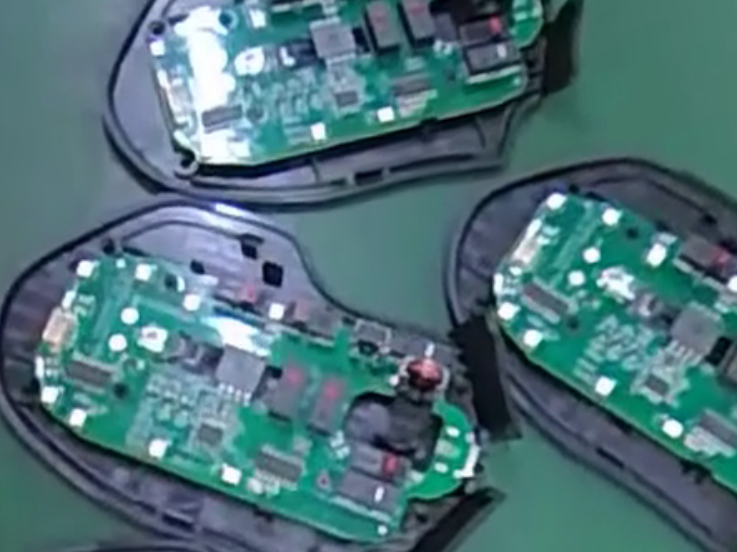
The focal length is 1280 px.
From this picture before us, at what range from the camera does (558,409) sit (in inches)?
11.57

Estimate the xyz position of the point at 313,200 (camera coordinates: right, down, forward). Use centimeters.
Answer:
(-1.4, -1.8, 31.0)

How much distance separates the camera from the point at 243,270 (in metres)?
0.30

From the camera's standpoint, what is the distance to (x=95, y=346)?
28.6 centimetres

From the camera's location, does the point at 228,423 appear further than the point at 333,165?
No

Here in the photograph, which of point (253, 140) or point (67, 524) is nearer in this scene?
point (67, 524)

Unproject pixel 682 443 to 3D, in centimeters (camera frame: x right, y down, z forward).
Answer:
(7.0, 3.7, 29.2)

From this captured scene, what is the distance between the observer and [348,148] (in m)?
0.31

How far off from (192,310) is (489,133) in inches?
3.42

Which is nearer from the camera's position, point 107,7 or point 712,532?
point 712,532

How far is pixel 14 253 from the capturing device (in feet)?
0.98

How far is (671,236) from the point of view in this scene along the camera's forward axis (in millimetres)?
310

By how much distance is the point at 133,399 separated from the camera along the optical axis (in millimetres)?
283

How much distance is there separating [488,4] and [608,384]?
9.9 cm

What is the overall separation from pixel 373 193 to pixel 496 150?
3.2 cm

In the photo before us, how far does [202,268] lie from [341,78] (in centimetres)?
6.0

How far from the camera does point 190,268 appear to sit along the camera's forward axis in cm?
29.5

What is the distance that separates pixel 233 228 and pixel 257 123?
2.7 cm

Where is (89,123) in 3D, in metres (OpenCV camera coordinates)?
(-0.069, -0.038, 0.310)

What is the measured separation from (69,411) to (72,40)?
96mm

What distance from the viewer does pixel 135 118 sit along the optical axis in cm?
30.9
